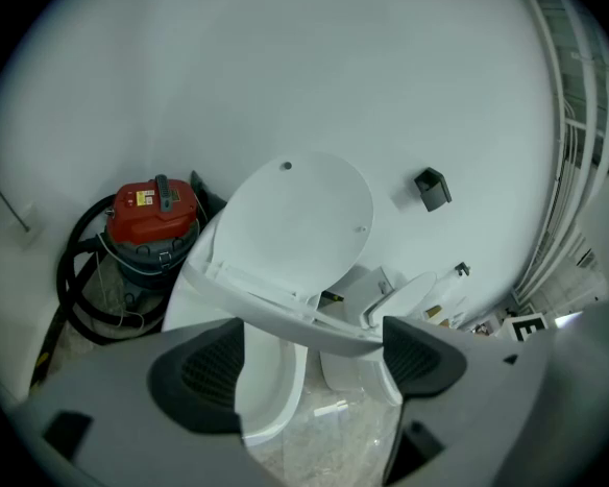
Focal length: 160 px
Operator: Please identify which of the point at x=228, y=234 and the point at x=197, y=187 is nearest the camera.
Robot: point at x=228, y=234
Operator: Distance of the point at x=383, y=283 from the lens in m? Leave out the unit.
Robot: 0.757
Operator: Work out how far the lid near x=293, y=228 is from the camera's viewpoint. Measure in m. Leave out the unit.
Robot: 0.395
